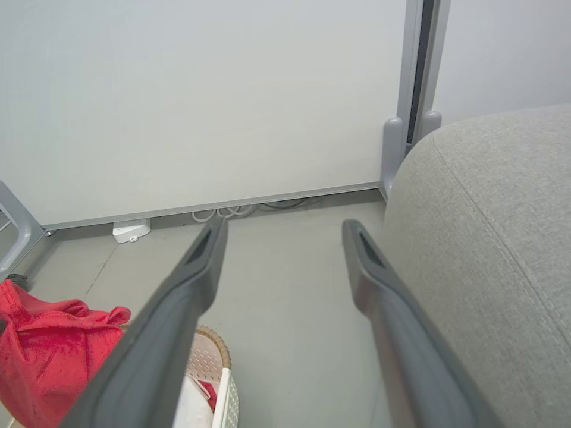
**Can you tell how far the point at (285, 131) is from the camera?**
Approximately 620 mm

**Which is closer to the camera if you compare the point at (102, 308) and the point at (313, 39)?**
The point at (313, 39)

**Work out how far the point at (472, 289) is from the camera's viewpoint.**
Approximately 222 mm

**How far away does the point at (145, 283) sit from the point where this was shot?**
Approximately 675 mm

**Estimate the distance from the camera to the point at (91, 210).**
Approximately 748 mm

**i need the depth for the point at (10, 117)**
Approximately 581 mm

